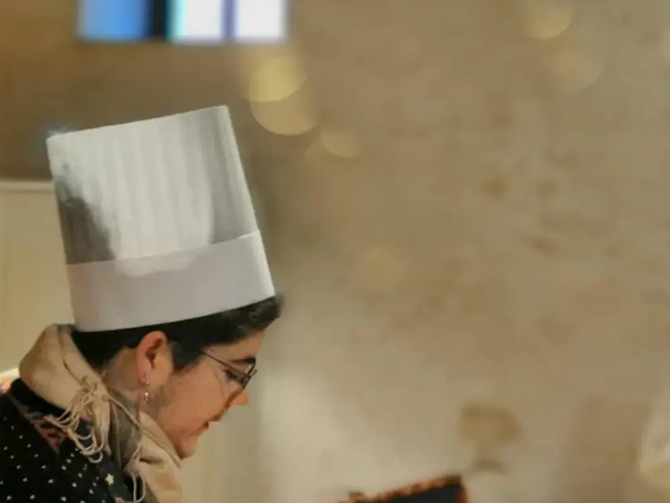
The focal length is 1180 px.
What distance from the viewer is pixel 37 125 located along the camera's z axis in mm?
1838

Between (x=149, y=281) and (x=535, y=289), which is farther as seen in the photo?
(x=535, y=289)

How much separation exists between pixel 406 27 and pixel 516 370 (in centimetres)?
57

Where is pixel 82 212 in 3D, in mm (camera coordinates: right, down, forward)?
(-250, -39, 1180)

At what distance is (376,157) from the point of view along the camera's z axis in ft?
6.12

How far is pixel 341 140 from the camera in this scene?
1.86 meters

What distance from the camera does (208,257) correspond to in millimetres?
1175

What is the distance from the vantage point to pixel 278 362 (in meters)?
1.78

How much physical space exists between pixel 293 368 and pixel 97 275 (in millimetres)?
673

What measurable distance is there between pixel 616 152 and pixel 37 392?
111 cm

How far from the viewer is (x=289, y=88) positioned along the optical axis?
183 cm

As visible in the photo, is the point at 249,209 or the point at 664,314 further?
the point at 664,314

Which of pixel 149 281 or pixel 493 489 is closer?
pixel 149 281

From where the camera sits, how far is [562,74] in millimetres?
1864

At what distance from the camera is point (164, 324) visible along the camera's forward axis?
1134 millimetres

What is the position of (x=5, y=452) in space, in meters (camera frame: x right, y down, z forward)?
(-0.29, 0.17, 1.02)

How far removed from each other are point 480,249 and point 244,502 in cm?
54

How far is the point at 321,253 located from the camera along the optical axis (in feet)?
6.00

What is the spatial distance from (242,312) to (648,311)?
898 mm

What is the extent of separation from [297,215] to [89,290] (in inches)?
27.8

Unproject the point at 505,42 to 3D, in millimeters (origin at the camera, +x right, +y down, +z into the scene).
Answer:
(267, -326, 1860)
